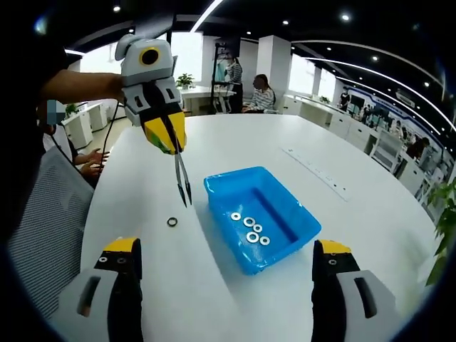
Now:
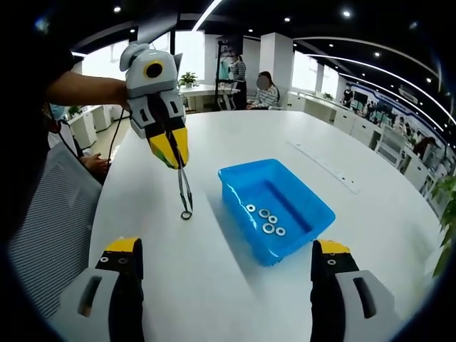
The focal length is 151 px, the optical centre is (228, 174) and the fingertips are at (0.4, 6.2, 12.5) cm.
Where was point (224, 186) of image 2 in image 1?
[210, 194]
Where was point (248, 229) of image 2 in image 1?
[232, 238]
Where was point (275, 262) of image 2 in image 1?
[257, 271]
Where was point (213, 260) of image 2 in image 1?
[197, 267]
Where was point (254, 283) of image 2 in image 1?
[237, 292]
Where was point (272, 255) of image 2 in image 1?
[255, 264]
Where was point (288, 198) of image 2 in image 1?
[275, 207]
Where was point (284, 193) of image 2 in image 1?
[271, 201]
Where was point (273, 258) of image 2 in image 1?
[255, 268]
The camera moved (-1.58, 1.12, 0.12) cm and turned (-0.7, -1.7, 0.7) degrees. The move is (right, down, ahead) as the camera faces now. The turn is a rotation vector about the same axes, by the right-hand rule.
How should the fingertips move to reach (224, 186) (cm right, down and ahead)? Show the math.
Match in image 1: (210, 194)
Lens distortion: small
Corrected for the turn = (210, 194) rotated by (0.7, 1.7, -0.7) degrees = (215, 192)
Parallax in x = 215 - 224 = -9 px, too small to triangulate
Depth ≈ 23.6 cm
Right of the camera = (x - centre x) · depth / focal length = (224 - 228) · 23.6 / 151 = -0.6 cm
Down from the camera = (y - centre y) · depth / focal length = (186 - 174) · 23.6 / 151 = 1.9 cm
Offset = (right, down, depth) - fingertips = (-0.6, 1.9, 23.6) - (0.4, 6.2, 12.5) = (-1.0, -4.3, 11.1) cm
Is that point where the fingertips would close? no
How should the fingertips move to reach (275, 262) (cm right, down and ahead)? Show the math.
Match in image 1: (257, 271)
Lens distortion: too large to triangulate
Depth ≈ 15.9 cm
Right of the camera ≈ 5.8 cm
Down from the camera ≈ 11.1 cm
Offset = (right, down, depth) - fingertips = (5.8, 11.1, 15.9) - (0.4, 6.2, 12.5) = (5.4, 4.9, 3.4) cm
Is that point where the fingertips would close? no
